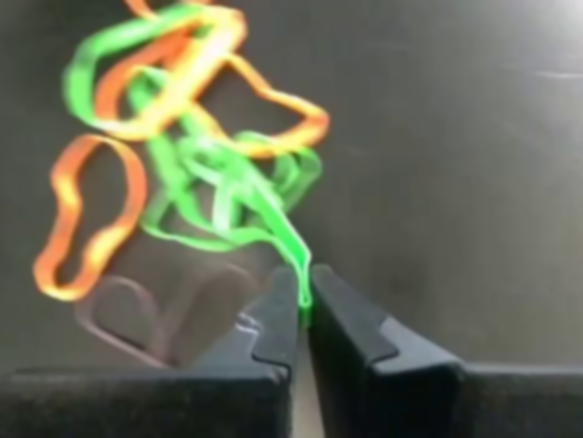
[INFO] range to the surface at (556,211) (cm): 18
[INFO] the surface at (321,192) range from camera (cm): 18
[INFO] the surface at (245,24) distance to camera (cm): 19
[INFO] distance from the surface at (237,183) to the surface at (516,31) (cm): 14
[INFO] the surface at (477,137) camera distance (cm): 18
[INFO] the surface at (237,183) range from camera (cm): 17
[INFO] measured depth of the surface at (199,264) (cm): 18
